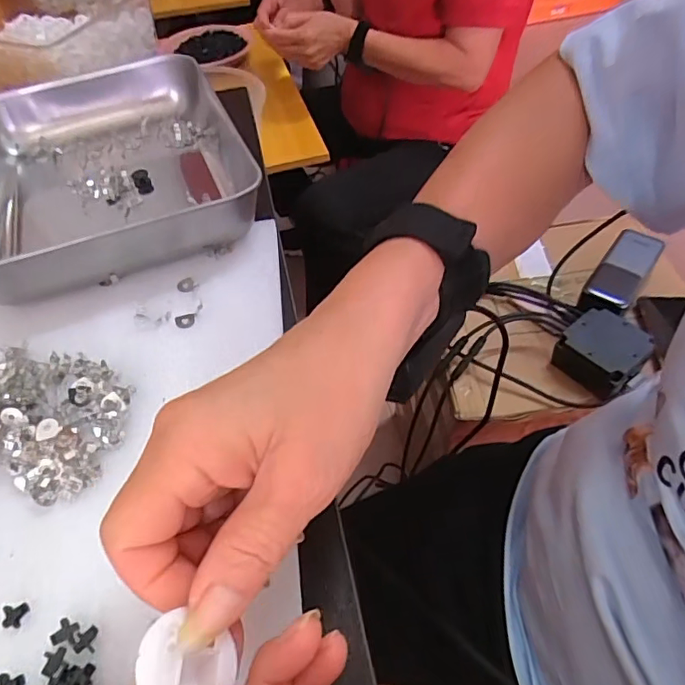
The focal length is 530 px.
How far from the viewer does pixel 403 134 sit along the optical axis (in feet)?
3.378

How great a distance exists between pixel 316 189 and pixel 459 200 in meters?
0.688

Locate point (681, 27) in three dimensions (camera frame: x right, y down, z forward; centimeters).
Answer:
(15.0, -13.9, 23.4)

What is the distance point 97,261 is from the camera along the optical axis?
0.323 m

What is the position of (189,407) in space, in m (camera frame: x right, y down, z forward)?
(-0.050, 0.021, 0.172)

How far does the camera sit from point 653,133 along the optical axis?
266 mm

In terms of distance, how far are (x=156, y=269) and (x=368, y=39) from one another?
0.736 metres

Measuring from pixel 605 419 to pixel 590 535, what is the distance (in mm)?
94

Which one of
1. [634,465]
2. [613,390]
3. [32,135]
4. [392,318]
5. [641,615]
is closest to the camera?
[392,318]

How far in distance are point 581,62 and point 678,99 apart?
0.180 feet

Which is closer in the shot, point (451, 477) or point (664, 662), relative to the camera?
point (664, 662)

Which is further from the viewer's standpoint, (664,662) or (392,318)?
(664,662)

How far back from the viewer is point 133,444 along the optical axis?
27.9 centimetres

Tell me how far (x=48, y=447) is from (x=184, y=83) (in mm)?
357

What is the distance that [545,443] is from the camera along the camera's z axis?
0.430m

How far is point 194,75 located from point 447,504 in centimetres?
44.0

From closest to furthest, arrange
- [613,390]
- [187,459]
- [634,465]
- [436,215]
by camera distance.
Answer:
[187,459]
[436,215]
[634,465]
[613,390]

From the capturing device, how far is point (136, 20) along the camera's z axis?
3.489 ft

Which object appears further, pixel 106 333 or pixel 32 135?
pixel 32 135

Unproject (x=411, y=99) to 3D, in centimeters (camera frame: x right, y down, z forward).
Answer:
(12.8, -45.1, 98.3)

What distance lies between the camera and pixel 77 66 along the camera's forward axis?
3.254ft

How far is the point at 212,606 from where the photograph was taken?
16.9 centimetres

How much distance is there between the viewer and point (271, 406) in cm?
17.6
